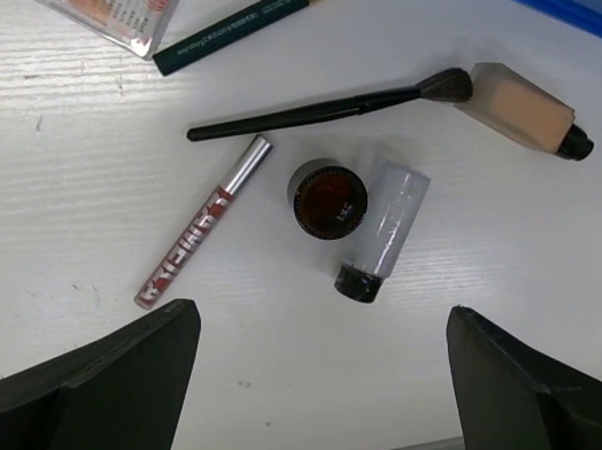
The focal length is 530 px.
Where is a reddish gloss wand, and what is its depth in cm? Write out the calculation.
Location: (200, 224)
Edge pixels: (141, 305), (265, 139)
Size in pixels = sqrt((265 - 141)^2 + (305 - 139)^2) = 207 px
Actual size: about 13.1 cm
Distance from the camera = focal length * actual size / size in pixels = 530 * 13.1 / 207 = 33.5 cm
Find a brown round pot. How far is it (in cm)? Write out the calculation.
Location: (327, 197)
Edge pixels: (310, 234), (343, 167)
Size in pixels = sqrt((343 - 310)^2 + (234 - 167)^2) = 75 px
Actual size: about 4.5 cm
Distance from the camera = focal length * actual size / size in pixels = 530 * 4.5 / 75 = 31.8 cm
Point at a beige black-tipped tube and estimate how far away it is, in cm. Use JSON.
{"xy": [522, 110], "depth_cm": 32.7}
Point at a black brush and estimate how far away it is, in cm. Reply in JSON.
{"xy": [314, 114], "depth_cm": 31.8}
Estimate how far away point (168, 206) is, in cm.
32.5
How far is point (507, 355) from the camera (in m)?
0.103
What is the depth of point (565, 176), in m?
0.383
